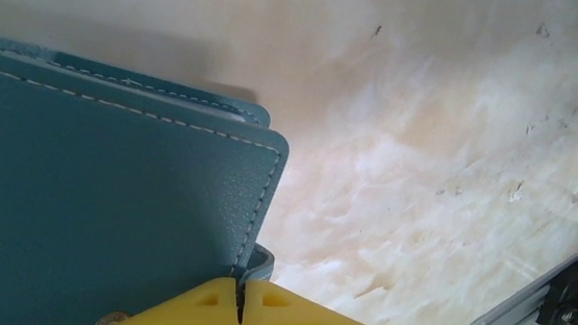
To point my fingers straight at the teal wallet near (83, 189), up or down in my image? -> up
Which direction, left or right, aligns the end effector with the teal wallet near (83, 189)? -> left
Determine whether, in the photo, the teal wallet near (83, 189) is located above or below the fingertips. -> above
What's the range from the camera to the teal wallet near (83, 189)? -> 7.7 centimeters
